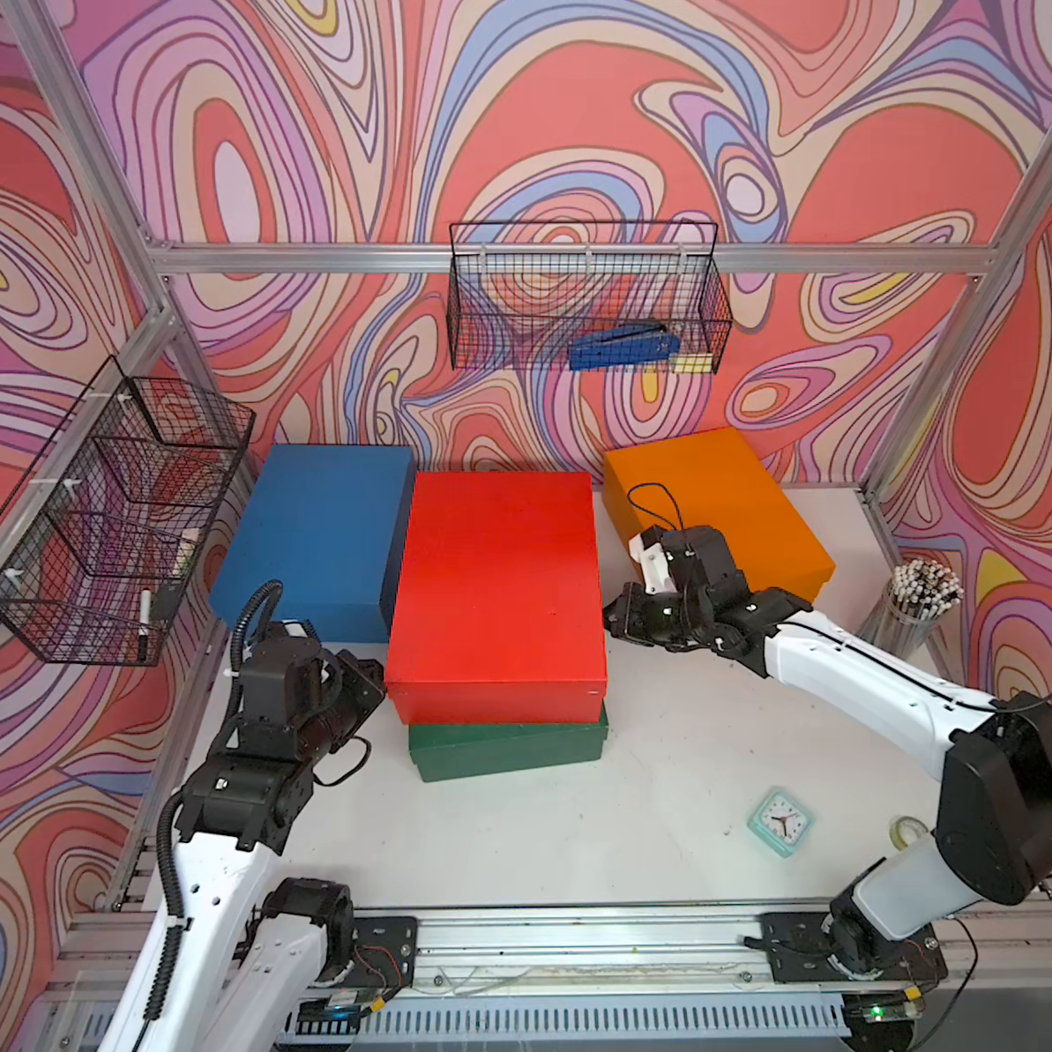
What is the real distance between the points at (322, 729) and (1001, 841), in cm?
53.8
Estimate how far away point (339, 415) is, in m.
1.145
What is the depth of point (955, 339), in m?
1.001
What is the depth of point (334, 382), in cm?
109.1
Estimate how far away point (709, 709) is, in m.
0.950
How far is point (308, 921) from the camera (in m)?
0.634
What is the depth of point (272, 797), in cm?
49.5
